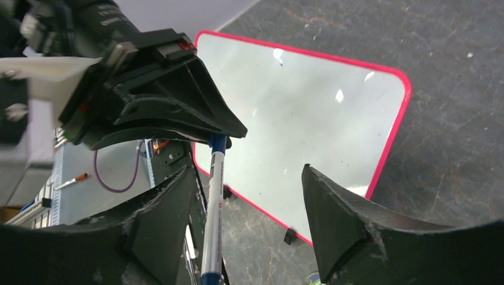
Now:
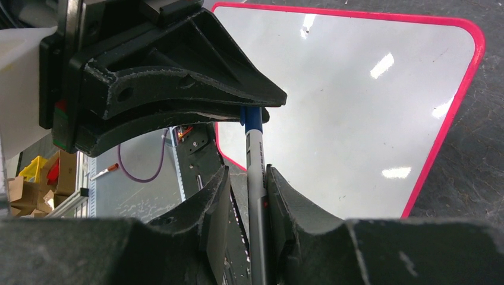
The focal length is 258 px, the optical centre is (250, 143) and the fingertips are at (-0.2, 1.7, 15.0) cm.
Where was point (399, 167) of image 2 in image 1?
[352, 182]
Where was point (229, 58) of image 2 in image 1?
[208, 95]
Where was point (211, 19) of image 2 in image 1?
[200, 65]
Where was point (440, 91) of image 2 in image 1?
[382, 121]
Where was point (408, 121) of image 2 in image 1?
[359, 144]
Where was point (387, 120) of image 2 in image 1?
[343, 143]
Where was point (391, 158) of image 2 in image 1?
[346, 174]
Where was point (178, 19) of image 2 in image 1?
[177, 62]
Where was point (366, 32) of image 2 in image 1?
[325, 70]
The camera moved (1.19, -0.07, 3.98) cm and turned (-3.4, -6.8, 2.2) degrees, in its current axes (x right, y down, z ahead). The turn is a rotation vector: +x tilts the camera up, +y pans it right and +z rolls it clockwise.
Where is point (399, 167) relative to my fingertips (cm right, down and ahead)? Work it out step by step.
Same point in image 1: (352, 182)
Lens distortion: small
Without the rotation = (352, 182) rotated by (3.4, 6.8, -2.2) degrees = (390, 163)
Disparity in x = 390 - 399 = -9 px, too small to triangulate
Depth ≈ 26.8 cm
Right of the camera ≈ 15.6 cm
Down from the camera ≈ 2.6 cm
Offset = (right, down, depth) - fingertips = (15.6, 2.6, 26.8) - (-0.2, 1.7, 15.0) = (15.8, 0.9, 11.8) cm
Between the fingers? no
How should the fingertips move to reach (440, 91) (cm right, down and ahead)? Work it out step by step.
Same point in image 1: (382, 121)
Lens distortion: small
Without the rotation = (382, 121) rotated by (3.4, 6.8, -2.2) degrees = (423, 97)
Disparity in x = 423 - 440 = -17 px
Pixels from centre = 423 - 250 = 173 px
Depth = (focal length * move right - pixels from centre * move ahead) / disparity = (258 * 1.19 - 173 * 3.98) / (-17) = (307.02 - 688.54) / (-17) = -381.52 / (-17) = 22.4 cm
Right of the camera = (x - centre x) * depth / focal length = (440 - 250) * 22.4 / 258 = 16.5 cm
Down from the camera = (y - centre y) * depth / focal length = (91 - 143) * 22.4 / 258 = -4.5 cm
Offset = (right, down, depth) - fingertips = (16.5, -4.5, 22.4) - (-0.2, 1.7, 15.0) = (16.7, -6.2, 7.4) cm
Between the fingers? no
